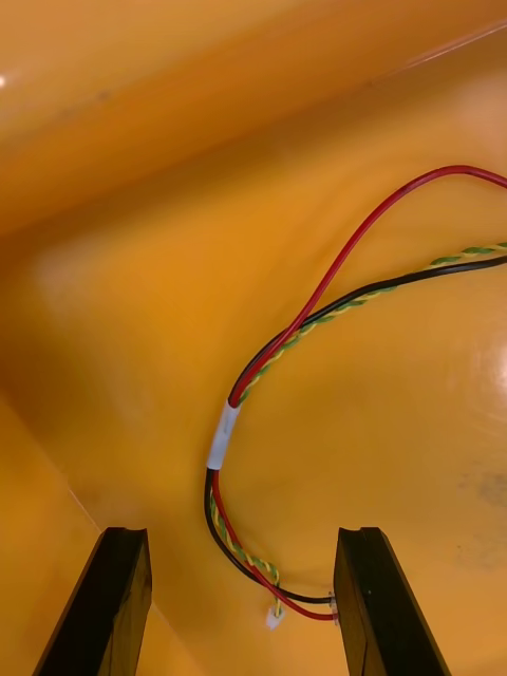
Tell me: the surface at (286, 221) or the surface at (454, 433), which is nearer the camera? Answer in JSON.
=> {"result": "surface at (286, 221)"}
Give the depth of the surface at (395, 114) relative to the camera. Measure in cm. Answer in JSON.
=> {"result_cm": 9.4}
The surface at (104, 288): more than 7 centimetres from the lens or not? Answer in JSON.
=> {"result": true}
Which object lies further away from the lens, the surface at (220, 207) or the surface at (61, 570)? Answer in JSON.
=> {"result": "surface at (61, 570)"}
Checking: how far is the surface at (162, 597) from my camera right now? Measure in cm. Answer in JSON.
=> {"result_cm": 15.8}
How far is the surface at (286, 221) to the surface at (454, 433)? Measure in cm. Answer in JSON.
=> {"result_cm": 8.5}
